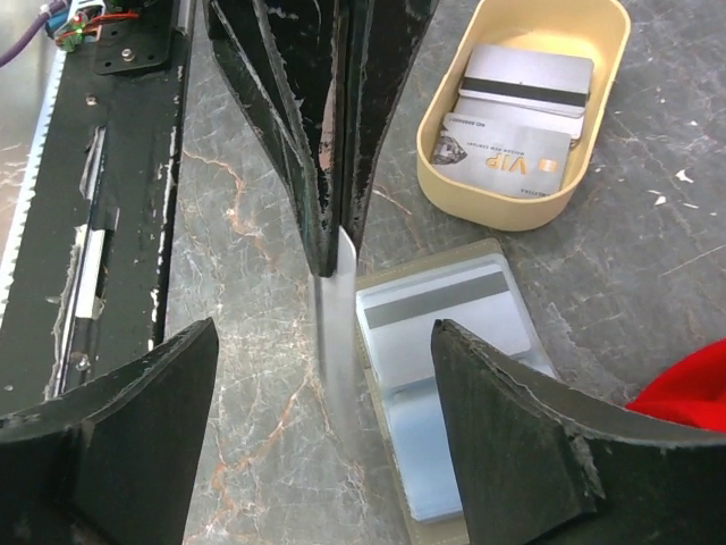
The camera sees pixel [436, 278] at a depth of 299mm.
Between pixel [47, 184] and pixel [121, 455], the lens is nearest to pixel [121, 455].
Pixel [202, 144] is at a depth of 380mm.
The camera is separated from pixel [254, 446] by 280mm.
